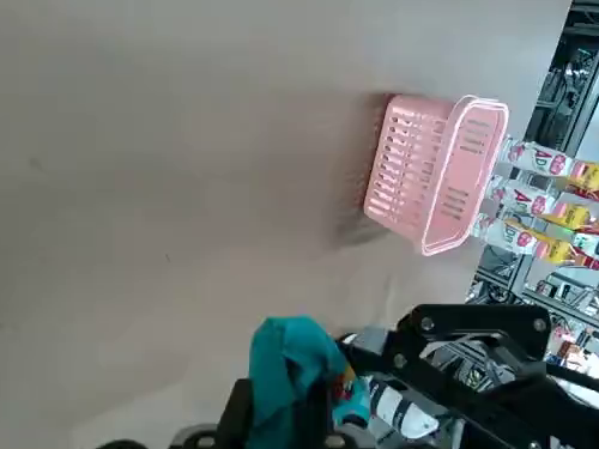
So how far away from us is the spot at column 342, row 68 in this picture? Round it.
71 cm
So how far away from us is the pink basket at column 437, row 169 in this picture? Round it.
75 cm
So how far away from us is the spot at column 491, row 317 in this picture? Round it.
23 cm
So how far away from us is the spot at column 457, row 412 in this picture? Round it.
20 cm
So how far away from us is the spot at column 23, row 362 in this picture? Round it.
52 cm
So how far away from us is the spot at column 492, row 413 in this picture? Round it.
19 cm
